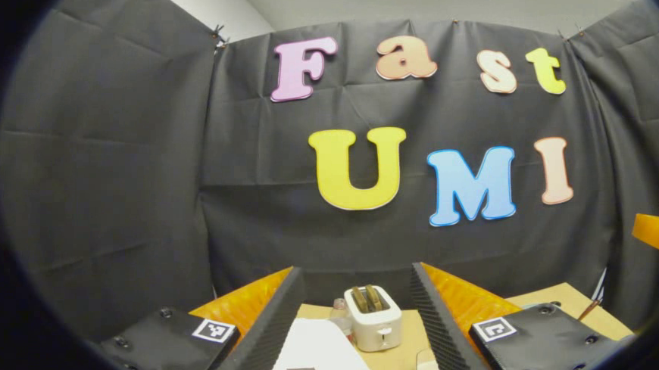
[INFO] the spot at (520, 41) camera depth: 0.686 m
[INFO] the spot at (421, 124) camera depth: 0.822 m
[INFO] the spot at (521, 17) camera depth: 1.212 m
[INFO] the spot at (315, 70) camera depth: 0.910 m
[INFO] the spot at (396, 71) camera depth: 0.841 m
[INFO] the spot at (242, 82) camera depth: 0.976 m
